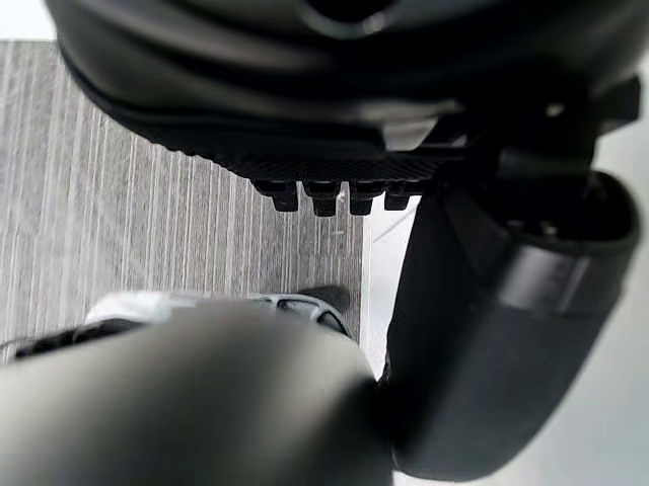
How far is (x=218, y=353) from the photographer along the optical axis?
0.074m

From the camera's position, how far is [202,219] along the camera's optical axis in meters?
0.566

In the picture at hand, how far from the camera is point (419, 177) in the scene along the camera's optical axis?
69 mm

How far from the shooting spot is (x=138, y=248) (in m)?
0.550

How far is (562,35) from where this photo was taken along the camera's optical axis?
3.7cm

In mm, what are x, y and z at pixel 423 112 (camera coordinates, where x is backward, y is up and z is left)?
(-48, 23, -13)

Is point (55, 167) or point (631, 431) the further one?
point (55, 167)

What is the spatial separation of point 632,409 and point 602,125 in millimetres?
132

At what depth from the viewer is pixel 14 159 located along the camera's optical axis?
526mm

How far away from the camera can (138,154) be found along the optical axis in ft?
1.829

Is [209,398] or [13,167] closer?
[209,398]

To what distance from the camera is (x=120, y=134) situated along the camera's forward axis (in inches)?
21.83

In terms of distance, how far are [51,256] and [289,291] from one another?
0.427 metres

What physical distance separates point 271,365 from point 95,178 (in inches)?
26.00

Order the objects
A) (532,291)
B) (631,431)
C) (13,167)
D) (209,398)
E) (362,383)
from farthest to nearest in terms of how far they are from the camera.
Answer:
(13,167) > (631,431) > (362,383) > (209,398) > (532,291)

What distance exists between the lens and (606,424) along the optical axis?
0.415 feet

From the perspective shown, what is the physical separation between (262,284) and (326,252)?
0.137 metres

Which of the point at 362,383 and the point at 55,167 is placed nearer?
the point at 362,383

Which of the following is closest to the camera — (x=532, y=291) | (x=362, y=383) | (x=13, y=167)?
(x=532, y=291)

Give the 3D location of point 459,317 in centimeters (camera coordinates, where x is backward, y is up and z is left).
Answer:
(-4.8, -0.9, -1.9)

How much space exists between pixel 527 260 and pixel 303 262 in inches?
21.91

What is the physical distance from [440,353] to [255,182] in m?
0.078

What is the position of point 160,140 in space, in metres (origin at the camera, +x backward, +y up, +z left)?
(-0.057, 0.023, 0.034)
